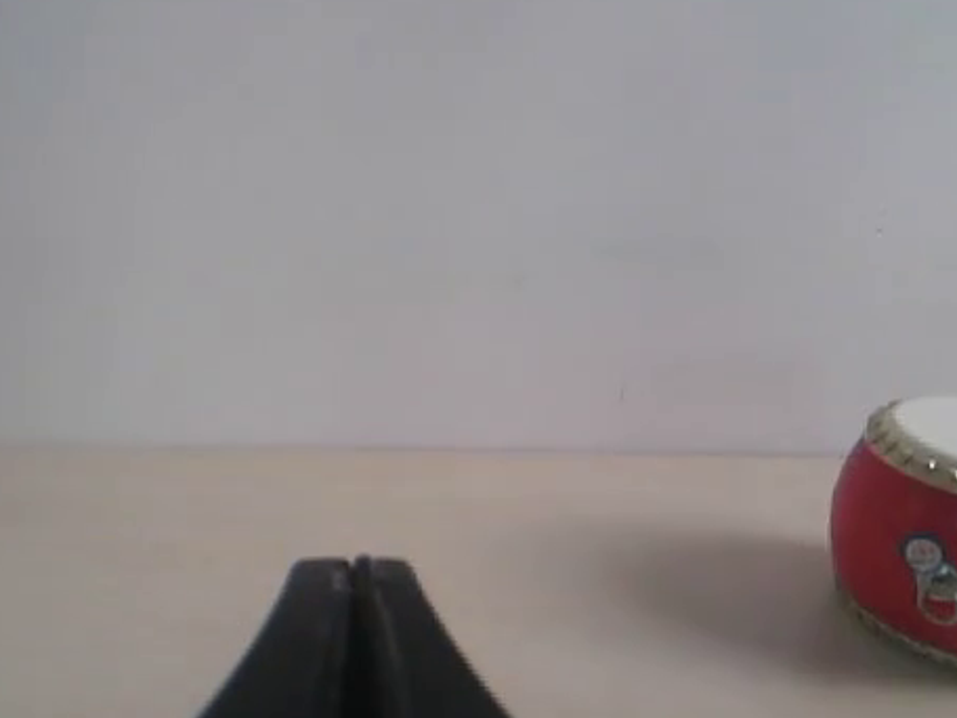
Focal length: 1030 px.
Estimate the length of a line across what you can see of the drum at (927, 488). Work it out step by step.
Real span ≈ 13.0 cm
Edge pixels: (927, 397), (927, 651)
Span in the image = 651 − 397 = 254 px
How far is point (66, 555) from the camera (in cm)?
57.7
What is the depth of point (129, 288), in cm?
66.2
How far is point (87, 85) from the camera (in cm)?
61.2
